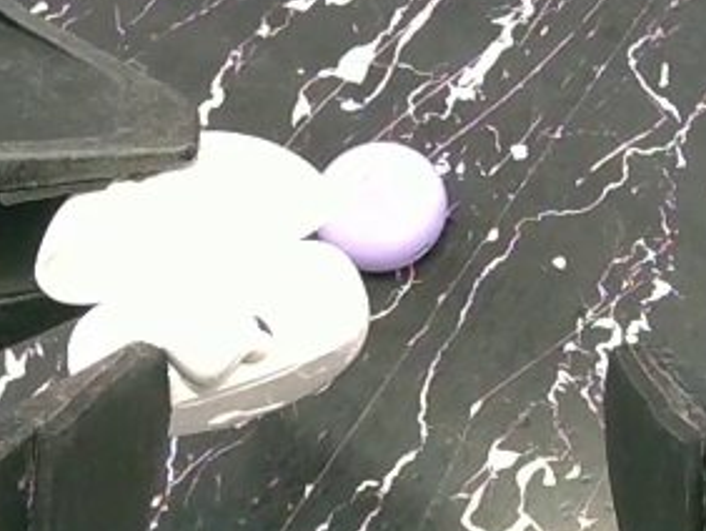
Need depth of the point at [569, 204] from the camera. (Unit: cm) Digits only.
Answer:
35.9
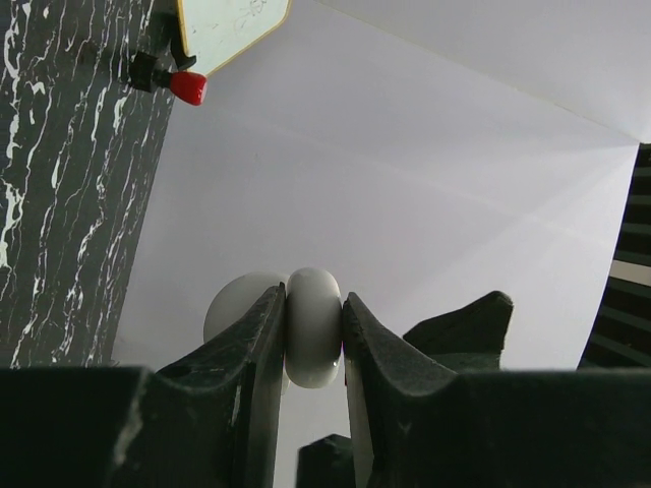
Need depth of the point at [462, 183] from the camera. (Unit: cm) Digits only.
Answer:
78.6
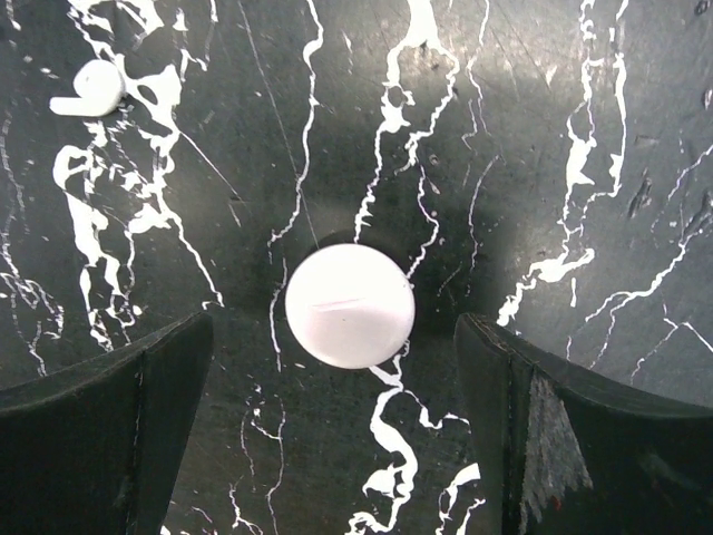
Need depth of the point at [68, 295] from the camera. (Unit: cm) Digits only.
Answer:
20.4
